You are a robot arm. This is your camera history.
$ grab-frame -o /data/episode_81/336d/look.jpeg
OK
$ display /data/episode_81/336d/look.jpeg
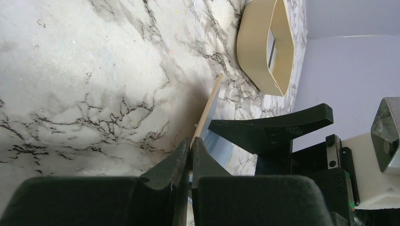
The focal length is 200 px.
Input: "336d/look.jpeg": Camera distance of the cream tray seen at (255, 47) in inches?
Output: about 9.7 inches
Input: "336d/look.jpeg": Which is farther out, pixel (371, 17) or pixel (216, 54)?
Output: pixel (371, 17)
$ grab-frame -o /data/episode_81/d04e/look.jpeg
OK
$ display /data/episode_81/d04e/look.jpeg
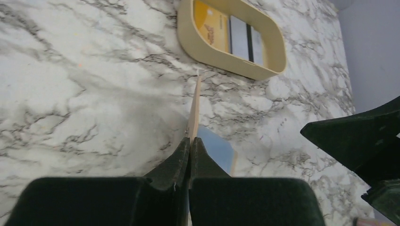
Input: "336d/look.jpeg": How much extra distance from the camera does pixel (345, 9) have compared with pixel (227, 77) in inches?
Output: about 15.0 inches
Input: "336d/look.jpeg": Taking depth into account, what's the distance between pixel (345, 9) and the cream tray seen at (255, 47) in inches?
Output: about 24.3 inches
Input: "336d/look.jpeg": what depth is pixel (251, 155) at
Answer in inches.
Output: about 16.3 inches
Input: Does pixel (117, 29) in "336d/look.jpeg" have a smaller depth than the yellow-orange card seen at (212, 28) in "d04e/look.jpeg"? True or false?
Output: true
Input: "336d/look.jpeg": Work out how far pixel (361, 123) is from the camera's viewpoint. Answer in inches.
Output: about 27.0 inches
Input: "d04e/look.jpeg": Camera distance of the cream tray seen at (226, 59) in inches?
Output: about 10.5 inches
